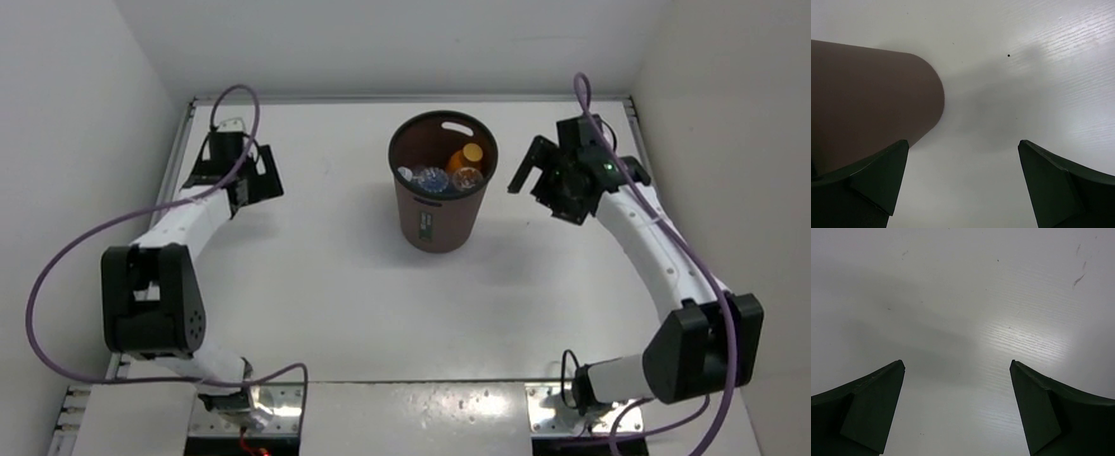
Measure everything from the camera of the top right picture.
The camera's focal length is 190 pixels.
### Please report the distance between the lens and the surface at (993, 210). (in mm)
From the viewpoint of this photo, the surface at (993, 210) is 375 mm away.

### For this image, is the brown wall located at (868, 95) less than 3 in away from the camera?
nope

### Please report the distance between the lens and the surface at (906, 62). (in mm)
Along the camera's viewing axis, the surface at (906, 62) is 266 mm out.

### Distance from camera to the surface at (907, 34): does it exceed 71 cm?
nope

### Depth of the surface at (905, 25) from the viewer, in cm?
The surface at (905, 25) sits 32.0 cm from the camera.

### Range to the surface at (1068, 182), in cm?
The range from the camera to the surface at (1068, 182) is 7.8 cm.

